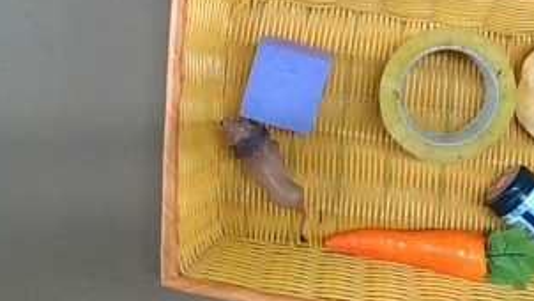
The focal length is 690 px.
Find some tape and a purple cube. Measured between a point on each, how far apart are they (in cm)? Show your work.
Tape: at (462, 144), depth ≈ 53.7 cm
Purple cube: at (289, 73), depth ≈ 53.6 cm
Gap across the image ≈ 14.6 cm
Depth gap = 53.7 − 53.6 = 0.1 cm
Straight-line distance = √(gap across the image² + depth gap²) = √(14.6² + 0.1²) = 14.6 cm
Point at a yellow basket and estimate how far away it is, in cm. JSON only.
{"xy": [230, 245], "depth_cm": 59.4}
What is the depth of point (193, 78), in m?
0.541
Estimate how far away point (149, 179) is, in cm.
59.4
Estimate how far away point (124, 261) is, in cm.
60.5
